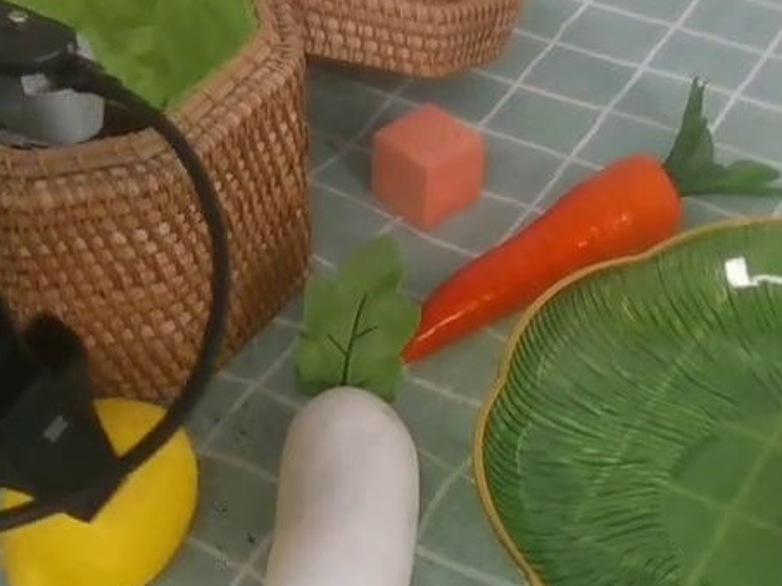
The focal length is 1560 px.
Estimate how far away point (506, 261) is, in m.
0.656
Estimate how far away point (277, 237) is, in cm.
64.1
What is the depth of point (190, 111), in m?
0.573
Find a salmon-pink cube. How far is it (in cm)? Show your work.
Position in the image: (423, 144)
Endpoints: (377, 136), (477, 198)
Span in the image = √((477 − 377)² + (198 − 136)²) = 118 px
True span ≈ 5.4 cm
Depth = focal length × true span ÷ span in the image = 1560 × 5.4 ÷ 118 = 71.4 cm
